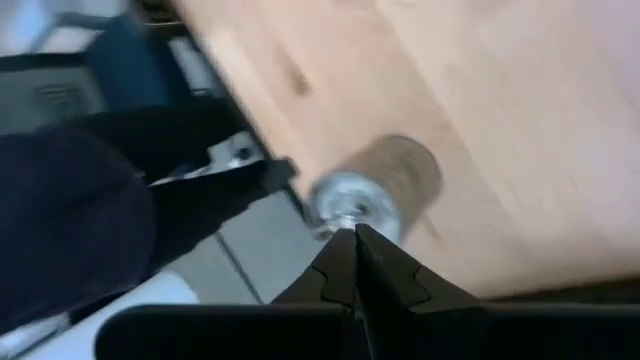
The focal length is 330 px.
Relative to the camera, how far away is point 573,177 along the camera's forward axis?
8.76 inches

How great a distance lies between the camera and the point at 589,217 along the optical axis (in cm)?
22.6

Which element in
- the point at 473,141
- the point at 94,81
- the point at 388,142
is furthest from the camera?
the point at 94,81

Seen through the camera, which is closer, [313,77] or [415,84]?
[415,84]

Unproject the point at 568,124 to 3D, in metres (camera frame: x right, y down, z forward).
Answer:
(0.165, -0.038, 0.213)

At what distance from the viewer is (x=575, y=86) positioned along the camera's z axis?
0.667 ft

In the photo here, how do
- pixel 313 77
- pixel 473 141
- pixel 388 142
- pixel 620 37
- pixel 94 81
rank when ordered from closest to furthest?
1. pixel 620 37
2. pixel 473 141
3. pixel 388 142
4. pixel 313 77
5. pixel 94 81

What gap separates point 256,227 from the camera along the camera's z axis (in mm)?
1332

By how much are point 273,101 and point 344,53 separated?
0.107 m

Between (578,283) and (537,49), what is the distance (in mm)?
180

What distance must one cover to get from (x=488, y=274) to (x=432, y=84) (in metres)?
0.176

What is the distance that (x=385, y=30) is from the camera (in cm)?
25.9

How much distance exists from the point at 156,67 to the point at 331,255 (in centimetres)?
93.9

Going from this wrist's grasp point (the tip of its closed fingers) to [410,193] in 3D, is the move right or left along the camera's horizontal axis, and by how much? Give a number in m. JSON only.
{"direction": "right", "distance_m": 0.052}

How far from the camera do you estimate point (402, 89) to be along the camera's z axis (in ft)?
0.884

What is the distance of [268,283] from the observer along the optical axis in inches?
55.38

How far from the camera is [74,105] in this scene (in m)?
1.063

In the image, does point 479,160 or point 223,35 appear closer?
point 479,160

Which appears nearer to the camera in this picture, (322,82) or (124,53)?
(322,82)

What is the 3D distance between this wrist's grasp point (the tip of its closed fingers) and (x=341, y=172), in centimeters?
12.0

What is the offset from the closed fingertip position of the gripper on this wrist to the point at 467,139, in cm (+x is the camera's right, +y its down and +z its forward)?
(10.5, -5.2, 14.6)

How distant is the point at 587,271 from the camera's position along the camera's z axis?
9.42 inches

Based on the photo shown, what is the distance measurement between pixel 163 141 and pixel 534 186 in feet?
1.989

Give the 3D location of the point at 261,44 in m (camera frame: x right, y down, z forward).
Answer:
(-0.064, -0.145, 0.338)

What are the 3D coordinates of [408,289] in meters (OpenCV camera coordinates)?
(0.017, 0.021, 0.062)

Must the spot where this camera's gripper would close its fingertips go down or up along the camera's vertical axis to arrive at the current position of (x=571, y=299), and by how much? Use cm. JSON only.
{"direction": "down", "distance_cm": 7.3}

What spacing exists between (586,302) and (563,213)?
0.070 m
